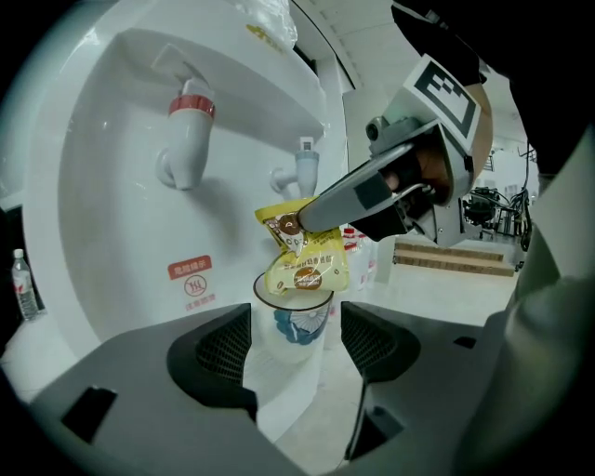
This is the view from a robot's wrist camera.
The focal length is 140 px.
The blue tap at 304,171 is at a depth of 13.9 cm.
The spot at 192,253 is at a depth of 10.5 cm.
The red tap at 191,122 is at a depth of 5.3 cm.
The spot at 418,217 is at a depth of 10.4 cm.
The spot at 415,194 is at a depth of 10.8 cm.
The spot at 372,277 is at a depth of 118.9 cm.
